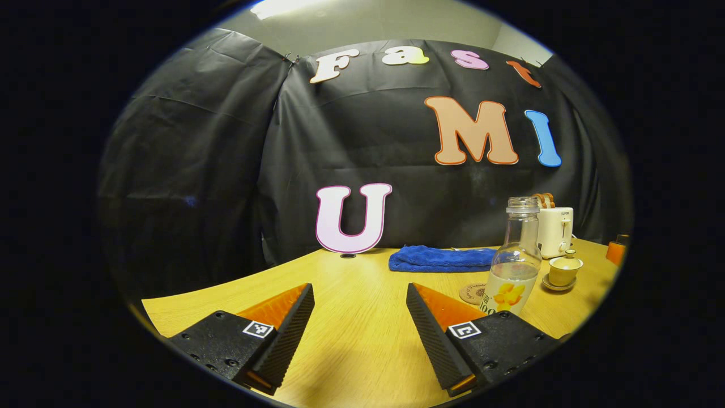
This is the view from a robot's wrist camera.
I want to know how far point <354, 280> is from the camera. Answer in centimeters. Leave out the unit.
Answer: 39.4
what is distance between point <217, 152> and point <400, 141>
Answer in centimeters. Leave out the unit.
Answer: 76.0
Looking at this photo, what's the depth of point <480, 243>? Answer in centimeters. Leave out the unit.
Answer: 62.7
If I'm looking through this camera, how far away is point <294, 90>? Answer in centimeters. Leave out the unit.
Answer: 78.0
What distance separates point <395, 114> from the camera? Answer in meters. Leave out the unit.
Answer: 0.663
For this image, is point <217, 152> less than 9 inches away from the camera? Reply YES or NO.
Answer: NO
